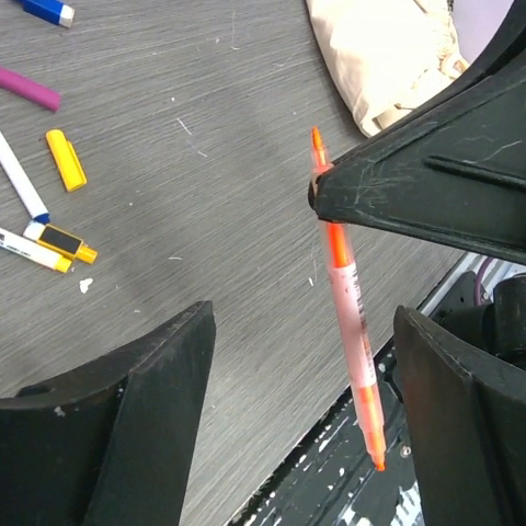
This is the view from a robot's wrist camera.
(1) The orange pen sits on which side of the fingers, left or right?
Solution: right
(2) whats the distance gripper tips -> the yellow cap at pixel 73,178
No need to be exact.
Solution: 9 in
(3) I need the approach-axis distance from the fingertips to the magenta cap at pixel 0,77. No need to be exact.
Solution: 7 in
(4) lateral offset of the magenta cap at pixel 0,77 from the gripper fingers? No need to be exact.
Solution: 8 in to the left
